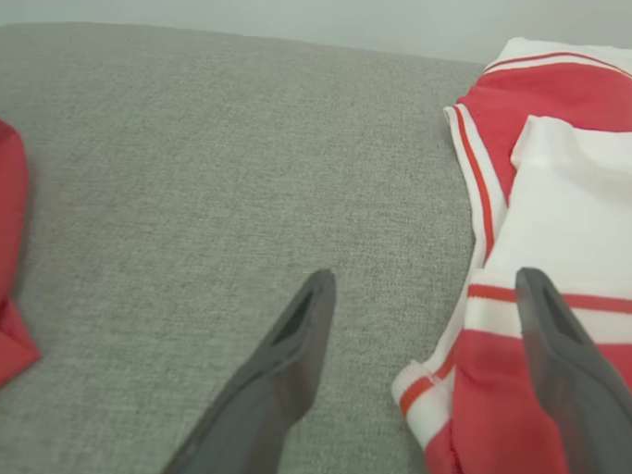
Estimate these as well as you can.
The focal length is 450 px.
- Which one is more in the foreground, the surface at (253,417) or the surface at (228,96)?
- The surface at (253,417).
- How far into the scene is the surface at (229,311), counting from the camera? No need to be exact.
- The depth is 15 centimetres.
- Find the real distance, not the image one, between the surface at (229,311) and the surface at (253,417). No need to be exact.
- Roughly 8 centimetres.
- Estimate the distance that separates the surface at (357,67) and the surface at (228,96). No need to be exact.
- Somewhere around 8 centimetres.
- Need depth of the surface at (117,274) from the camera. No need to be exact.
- That's 16 centimetres.
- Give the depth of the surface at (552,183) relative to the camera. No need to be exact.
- Depth: 17 centimetres.
